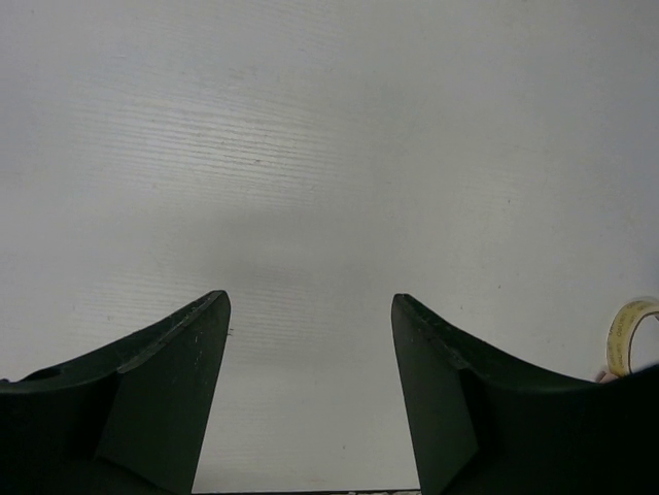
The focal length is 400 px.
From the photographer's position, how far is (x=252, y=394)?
31.6 centimetres

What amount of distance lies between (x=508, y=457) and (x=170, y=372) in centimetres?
7.3

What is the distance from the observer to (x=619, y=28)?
0.336m

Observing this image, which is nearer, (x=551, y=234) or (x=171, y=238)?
(x=171, y=238)

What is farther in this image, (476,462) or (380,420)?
(380,420)

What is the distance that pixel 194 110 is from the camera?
10.99 inches

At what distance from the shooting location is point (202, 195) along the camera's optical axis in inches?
11.35

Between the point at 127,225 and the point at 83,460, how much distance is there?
245 mm

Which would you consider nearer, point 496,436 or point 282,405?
point 496,436

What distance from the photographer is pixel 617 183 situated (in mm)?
358

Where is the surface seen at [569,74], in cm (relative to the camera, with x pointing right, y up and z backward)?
(20.5, 15.0, -33.3)

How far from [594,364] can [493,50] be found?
0.303 m

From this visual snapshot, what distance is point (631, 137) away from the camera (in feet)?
1.161

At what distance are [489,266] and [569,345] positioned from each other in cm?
12.0

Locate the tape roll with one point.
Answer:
[630, 335]

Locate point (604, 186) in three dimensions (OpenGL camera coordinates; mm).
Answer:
(250, 60, -356)

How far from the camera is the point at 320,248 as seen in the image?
1.021 ft

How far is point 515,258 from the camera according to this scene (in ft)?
1.140
